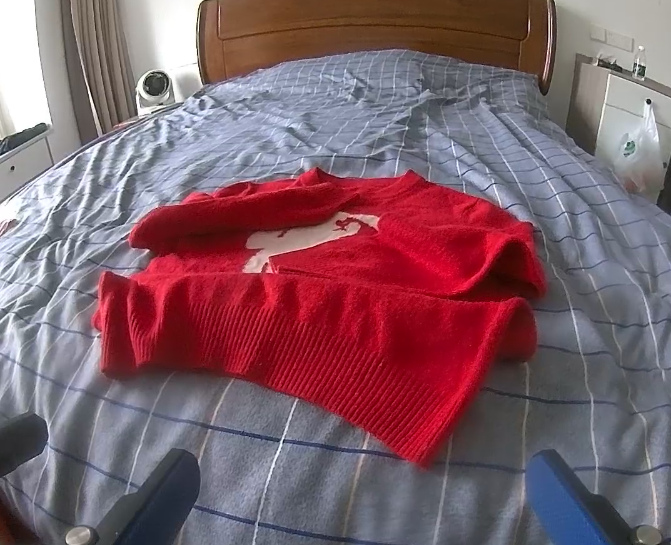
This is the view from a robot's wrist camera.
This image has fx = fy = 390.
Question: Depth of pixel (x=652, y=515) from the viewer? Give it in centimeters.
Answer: Around 13 cm.

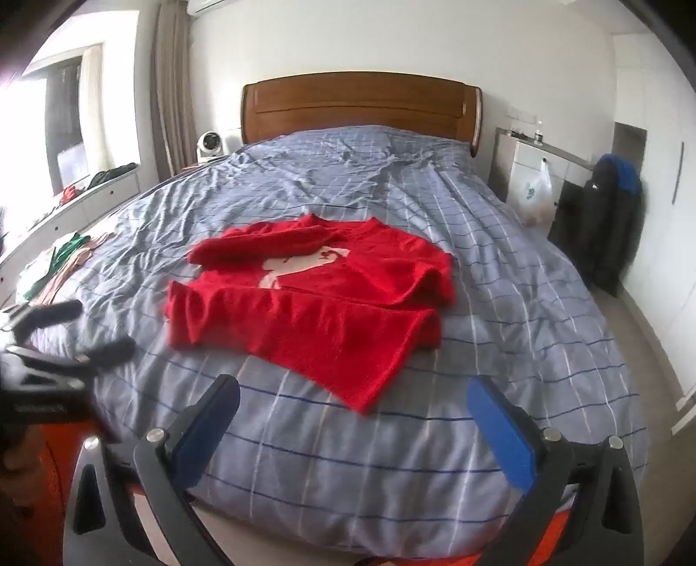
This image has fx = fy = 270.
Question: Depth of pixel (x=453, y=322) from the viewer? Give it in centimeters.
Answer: Around 31 cm.

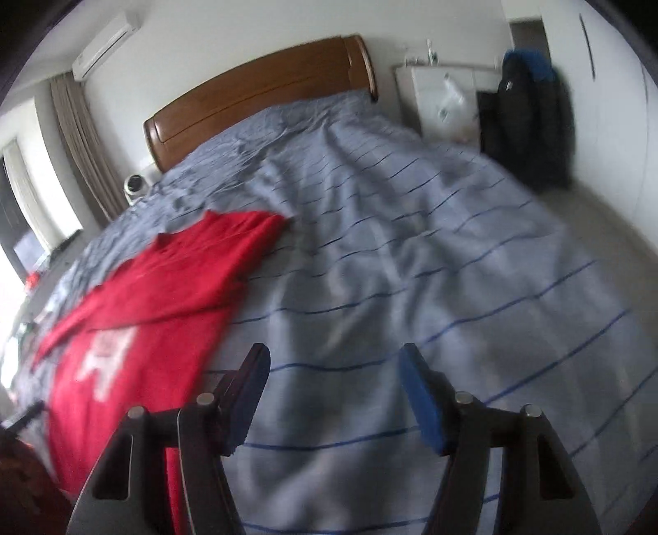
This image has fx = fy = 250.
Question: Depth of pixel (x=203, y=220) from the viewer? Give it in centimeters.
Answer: Around 35 cm.

